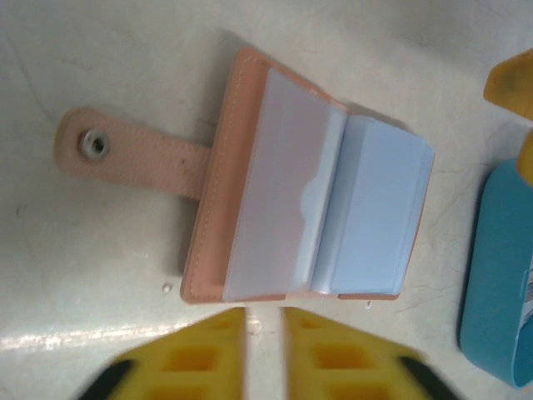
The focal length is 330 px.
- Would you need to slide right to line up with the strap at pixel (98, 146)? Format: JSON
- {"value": false}
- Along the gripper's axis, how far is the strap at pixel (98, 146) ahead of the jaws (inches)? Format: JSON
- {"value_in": 1.7}
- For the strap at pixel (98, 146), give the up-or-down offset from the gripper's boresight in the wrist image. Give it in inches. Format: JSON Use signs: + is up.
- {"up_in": 1.6}
